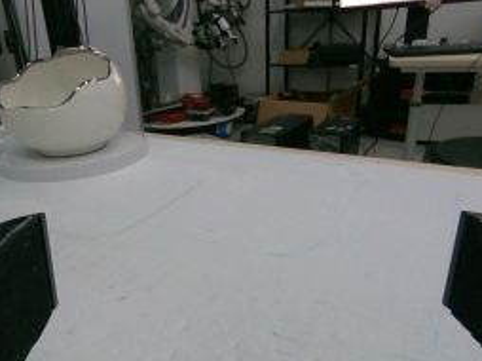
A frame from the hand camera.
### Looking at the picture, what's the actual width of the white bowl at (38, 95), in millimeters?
125 millimeters

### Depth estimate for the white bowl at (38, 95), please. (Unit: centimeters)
Looks like 47.4 centimeters.

